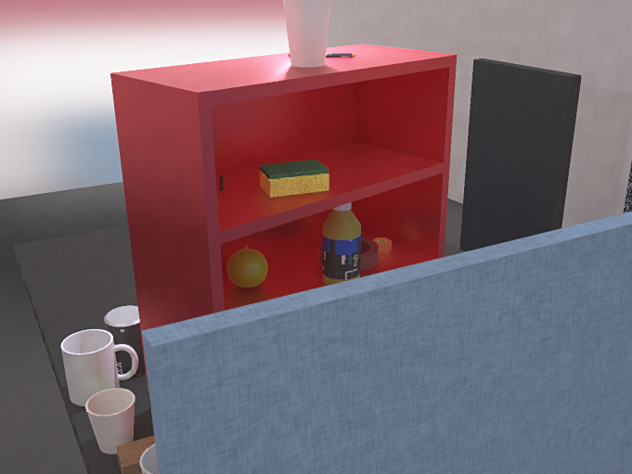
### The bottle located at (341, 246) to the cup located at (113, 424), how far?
0.434 m.

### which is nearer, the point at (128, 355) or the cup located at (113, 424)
The cup located at (113, 424).

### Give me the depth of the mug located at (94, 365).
1.138 m.

